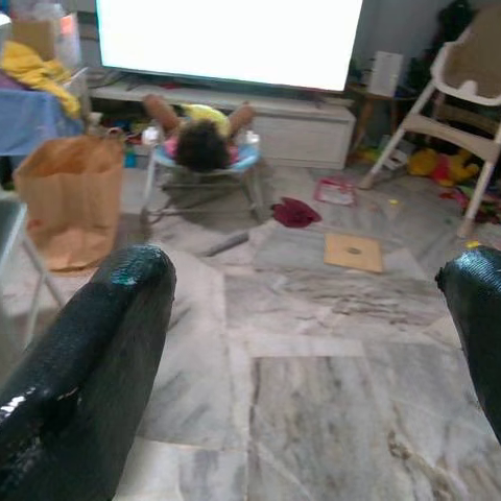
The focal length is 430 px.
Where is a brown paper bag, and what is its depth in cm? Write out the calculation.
Position in the image: (68, 198)
Edge pixels: (64, 138), (84, 268)
Size in pixels = sqrt((84 - 64)^2 + (268 - 138)^2) = 132 px
Actual size ≈ 38.7 cm
Depth = focal length * actual size / size in pixels = 430 * 38.7 / 132 = 126.1 cm
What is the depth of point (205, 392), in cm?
98.4
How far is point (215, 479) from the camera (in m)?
0.83
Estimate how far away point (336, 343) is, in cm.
116.3
